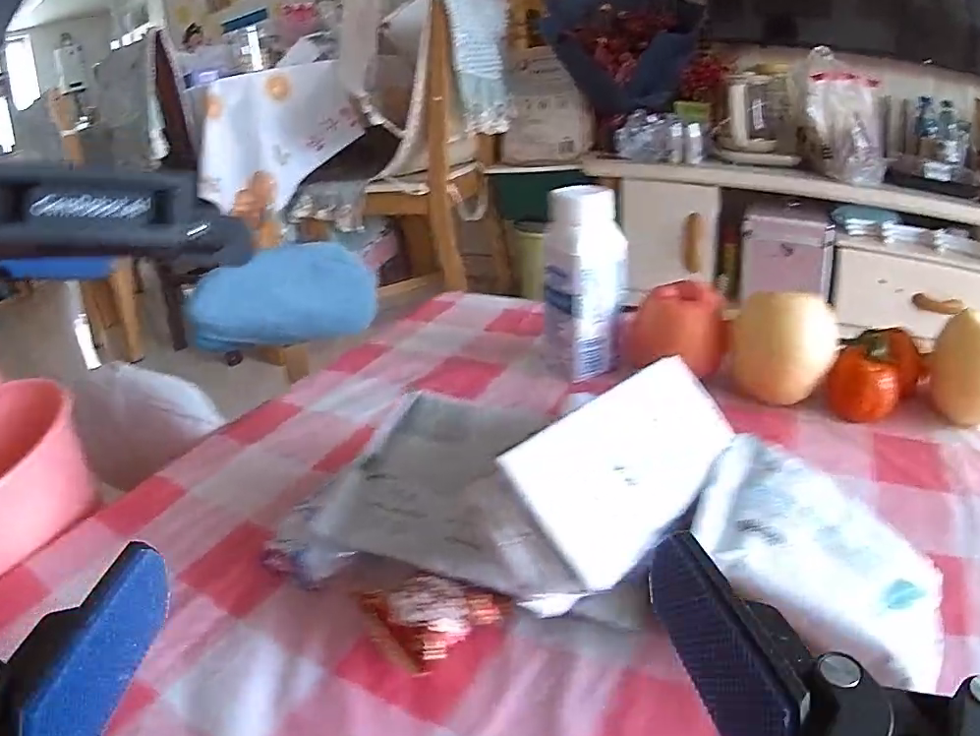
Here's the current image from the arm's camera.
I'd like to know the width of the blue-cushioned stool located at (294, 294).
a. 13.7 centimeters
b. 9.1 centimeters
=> a. 13.7 centimeters
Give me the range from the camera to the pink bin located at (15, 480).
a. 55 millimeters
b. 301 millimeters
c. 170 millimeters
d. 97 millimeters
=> b. 301 millimeters
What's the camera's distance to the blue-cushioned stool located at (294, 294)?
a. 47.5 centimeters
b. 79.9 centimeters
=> b. 79.9 centimeters
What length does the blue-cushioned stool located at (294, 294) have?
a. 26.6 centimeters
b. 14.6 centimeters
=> a. 26.6 centimeters
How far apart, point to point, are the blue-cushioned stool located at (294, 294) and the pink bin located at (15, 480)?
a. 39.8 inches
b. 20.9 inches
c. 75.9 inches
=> b. 20.9 inches
